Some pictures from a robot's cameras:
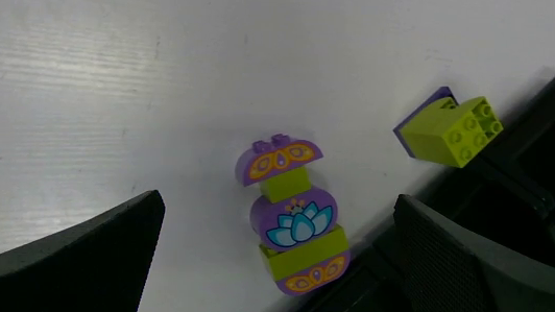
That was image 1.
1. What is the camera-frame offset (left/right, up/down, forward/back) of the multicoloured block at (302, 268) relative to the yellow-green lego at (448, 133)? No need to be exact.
left by 11 centimetres, down by 10 centimetres, forward by 2 centimetres
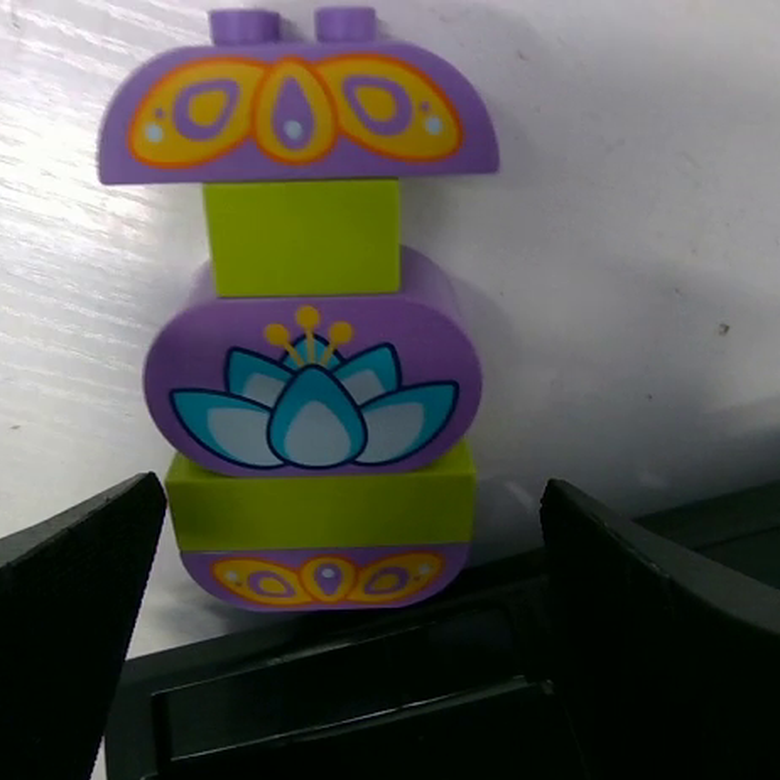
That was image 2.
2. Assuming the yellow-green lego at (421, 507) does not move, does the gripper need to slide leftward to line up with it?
no
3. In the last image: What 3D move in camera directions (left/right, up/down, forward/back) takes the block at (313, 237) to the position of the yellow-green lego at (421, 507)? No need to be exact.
right by 2 centimetres, down by 5 centimetres, forward by 3 centimetres
